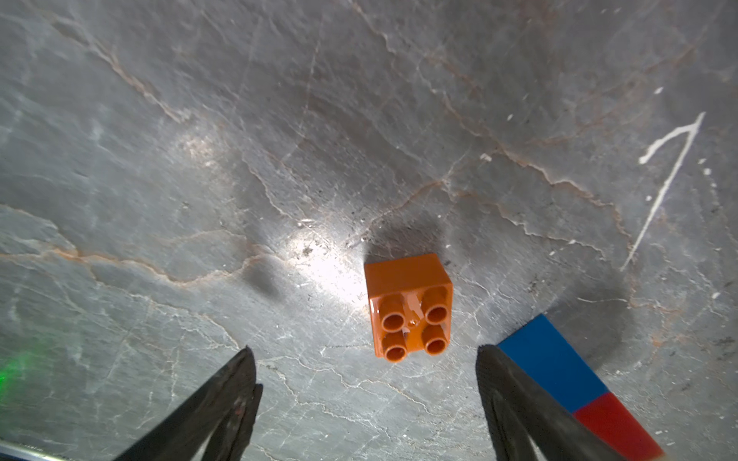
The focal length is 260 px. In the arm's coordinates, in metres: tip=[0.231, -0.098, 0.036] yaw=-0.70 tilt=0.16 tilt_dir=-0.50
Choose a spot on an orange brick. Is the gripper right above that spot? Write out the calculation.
Orange brick: pixel (409, 307)
Spot straight below the gripper: (359, 310)
Gap right in the picture ≈ 0.017 m
Gap up in the picture ≈ 0.018 m
Picture right, in the arm's axes = (cos(yaw), sin(yaw)) = (cos(-0.70), sin(-0.70)) = (0.765, -0.644)
Picture up, in the arm's axes = (-sin(yaw), cos(yaw)) = (0.644, 0.765)
Move = gap right × picture right + gap up × picture up = 0.017 × (0.765, -0.644) + 0.018 × (0.644, 0.765) = (0.025, 0.003) m
Goal = tip + move = (0.231, -0.098) + (0.025, 0.003) = (0.256, -0.095) m
Length of the move = √(0.025² + 0.003²) = 0.025 m
Lined up (within 0.02 m)? 0.025 ≥ 0.02, so no
